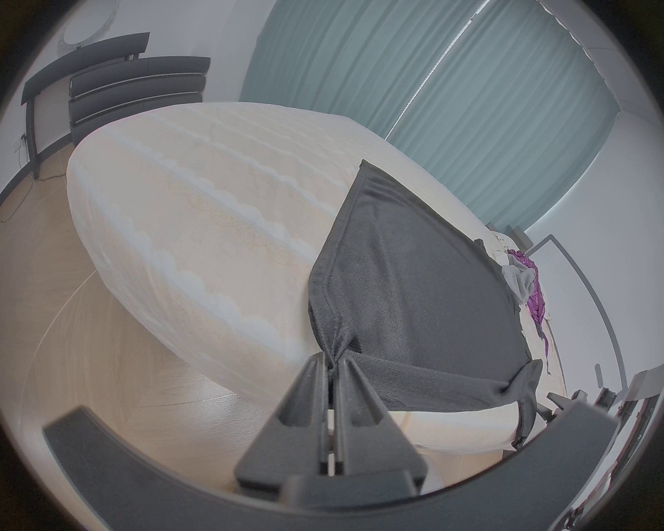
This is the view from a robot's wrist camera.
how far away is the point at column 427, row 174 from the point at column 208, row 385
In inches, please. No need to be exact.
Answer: 56 in
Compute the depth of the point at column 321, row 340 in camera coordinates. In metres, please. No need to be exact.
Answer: 0.10 m
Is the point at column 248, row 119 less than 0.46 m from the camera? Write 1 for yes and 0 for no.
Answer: 1
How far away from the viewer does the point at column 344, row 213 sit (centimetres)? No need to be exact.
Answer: 21 cm
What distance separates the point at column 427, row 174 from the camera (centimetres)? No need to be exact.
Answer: 99 cm
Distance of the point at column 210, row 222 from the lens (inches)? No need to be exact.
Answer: 5 in
